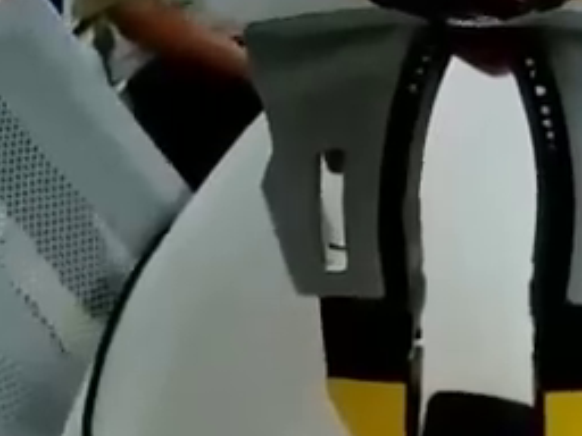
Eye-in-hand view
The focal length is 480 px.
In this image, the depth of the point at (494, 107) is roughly 28.0 cm.
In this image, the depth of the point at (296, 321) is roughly 19.4 cm.
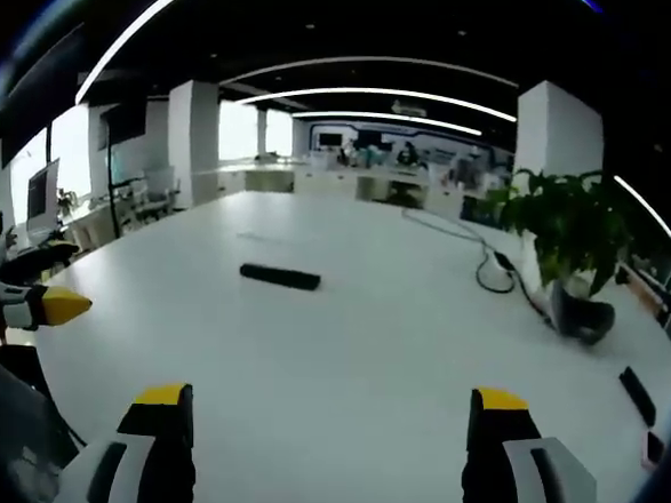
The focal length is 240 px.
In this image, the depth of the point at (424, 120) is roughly 452.3 cm.
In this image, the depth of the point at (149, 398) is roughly 6.5 cm.
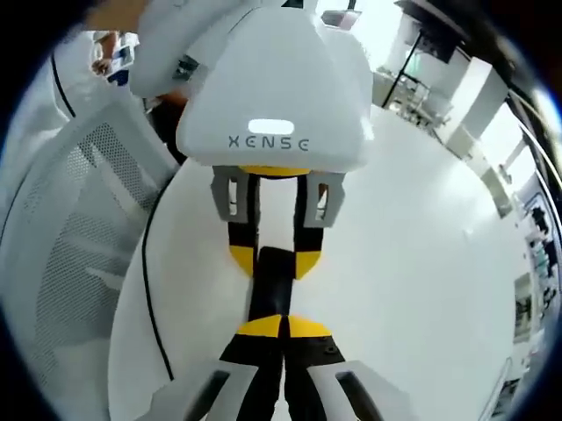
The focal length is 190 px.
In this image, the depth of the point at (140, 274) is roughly 16.4 cm.
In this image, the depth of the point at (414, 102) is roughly 144.7 cm.
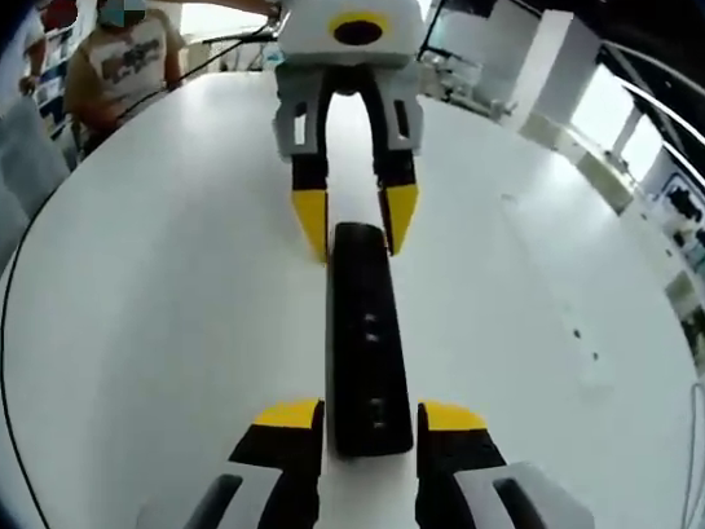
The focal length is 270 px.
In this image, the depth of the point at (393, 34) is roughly 10.2 cm.
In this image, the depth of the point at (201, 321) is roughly 14.9 cm.
